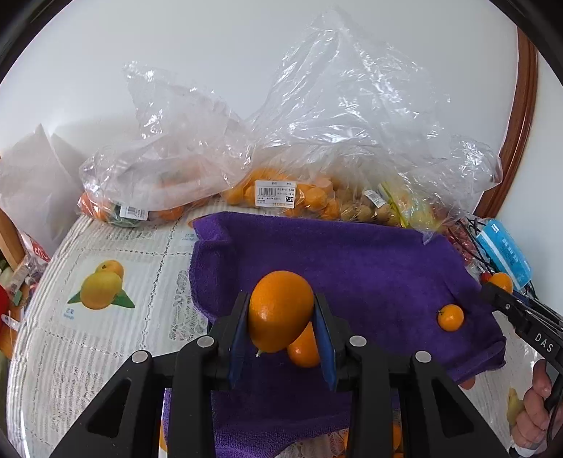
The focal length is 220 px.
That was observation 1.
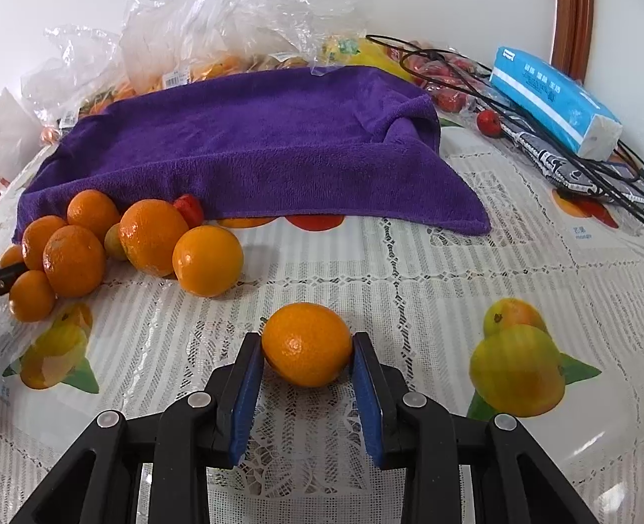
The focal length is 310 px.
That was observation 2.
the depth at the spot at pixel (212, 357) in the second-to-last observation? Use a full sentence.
The depth of the spot at pixel (212, 357) in the second-to-last observation is 68 millimetres.
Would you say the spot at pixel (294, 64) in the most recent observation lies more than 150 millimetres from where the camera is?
yes
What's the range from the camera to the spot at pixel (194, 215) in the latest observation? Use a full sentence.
The spot at pixel (194, 215) in the latest observation lies at roughly 167 millimetres from the camera.
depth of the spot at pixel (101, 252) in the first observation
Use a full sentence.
The spot at pixel (101, 252) in the first observation appears at a camera distance of 203 millimetres.
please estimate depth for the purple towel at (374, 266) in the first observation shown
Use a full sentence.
The depth at the purple towel at (374, 266) in the first observation shown is 257 millimetres.
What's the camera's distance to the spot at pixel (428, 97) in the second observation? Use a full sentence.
Along the camera's viewing axis, the spot at pixel (428, 97) in the second observation is 180 millimetres out.
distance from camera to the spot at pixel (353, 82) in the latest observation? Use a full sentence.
The z-distance from the camera to the spot at pixel (353, 82) in the latest observation is 289 millimetres.
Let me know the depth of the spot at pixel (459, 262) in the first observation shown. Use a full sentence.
Along the camera's viewing axis, the spot at pixel (459, 262) in the first observation shown is 245 millimetres out.
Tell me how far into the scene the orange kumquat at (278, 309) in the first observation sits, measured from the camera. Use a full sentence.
From the look of it, the orange kumquat at (278, 309) in the first observation is 96 millimetres from the camera.
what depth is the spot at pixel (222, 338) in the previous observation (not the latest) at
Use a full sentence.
Along the camera's viewing axis, the spot at pixel (222, 338) in the previous observation (not the latest) is 75 millimetres out.
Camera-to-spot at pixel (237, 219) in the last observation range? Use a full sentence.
From the look of it, the spot at pixel (237, 219) in the last observation is 185 millimetres from the camera.
